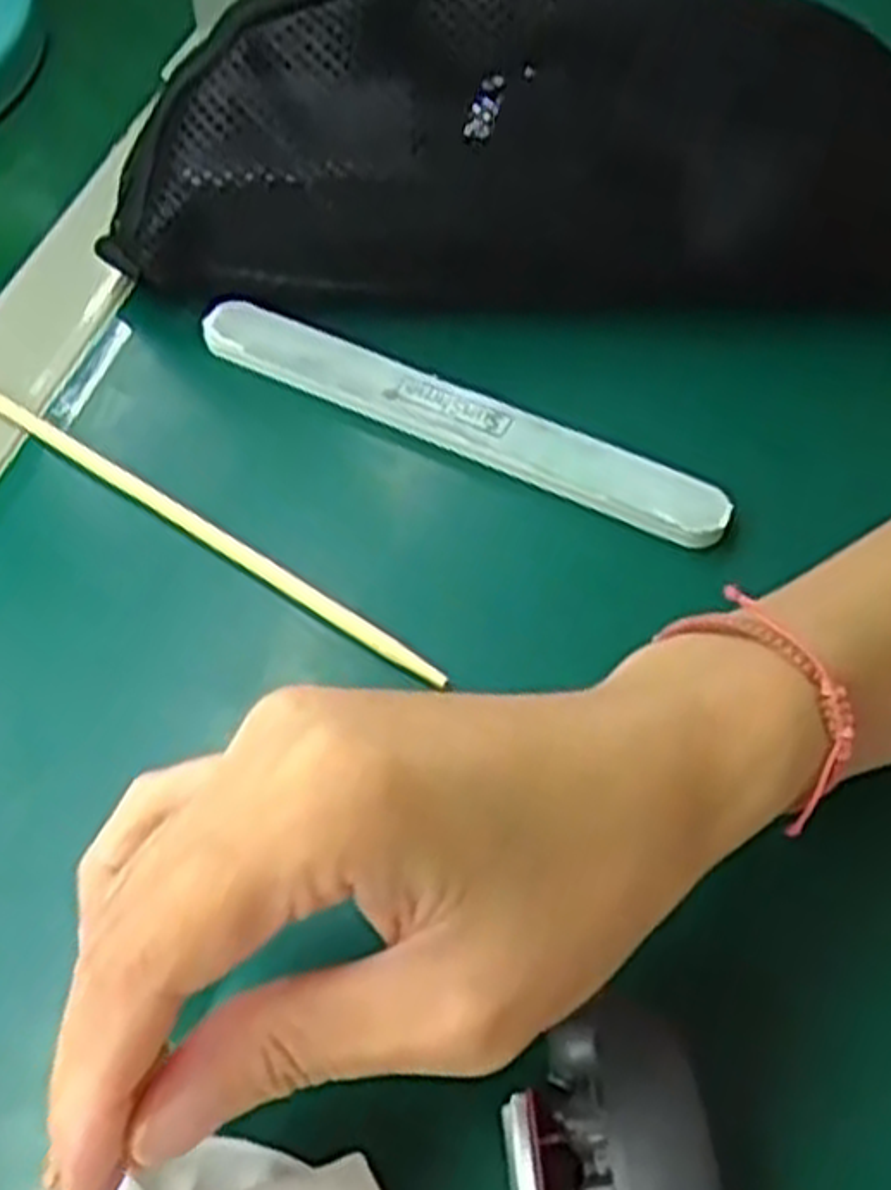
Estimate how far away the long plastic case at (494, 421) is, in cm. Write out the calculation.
Endpoints: (205, 314), (728, 528)
True span ≈ 17.0 cm
Span in the image = sqrt((728 - 205)^2 + (528 - 314)^2) = 565 px
Focal length ≈ 1230 px
Depth = focal length * true span / span in the image = 1230 * 17.0 / 565 = 37.0 cm
